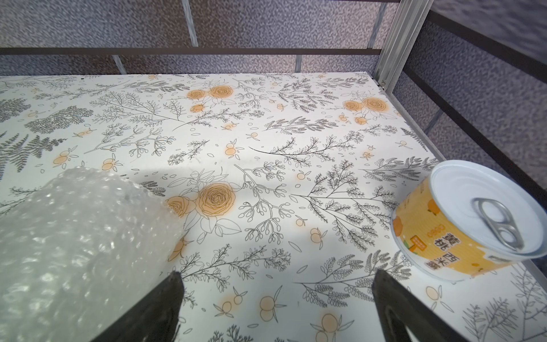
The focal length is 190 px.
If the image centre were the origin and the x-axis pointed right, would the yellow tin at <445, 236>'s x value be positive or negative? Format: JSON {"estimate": "positive"}
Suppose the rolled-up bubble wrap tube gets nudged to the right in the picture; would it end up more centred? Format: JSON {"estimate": "yes"}
